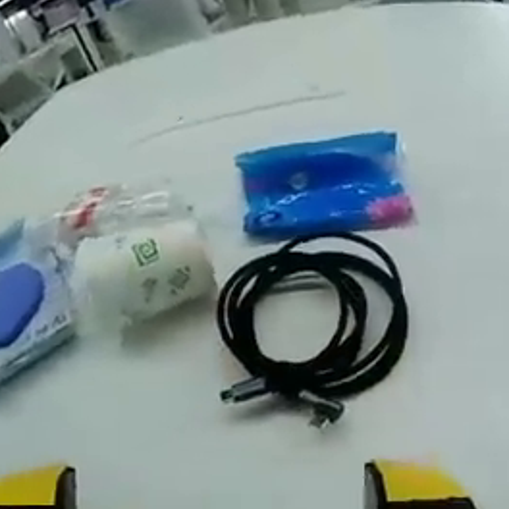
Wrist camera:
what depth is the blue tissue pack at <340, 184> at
29.7cm
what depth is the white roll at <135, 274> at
25.1cm
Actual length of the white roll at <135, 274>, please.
8.8cm
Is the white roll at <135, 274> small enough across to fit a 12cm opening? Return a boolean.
True
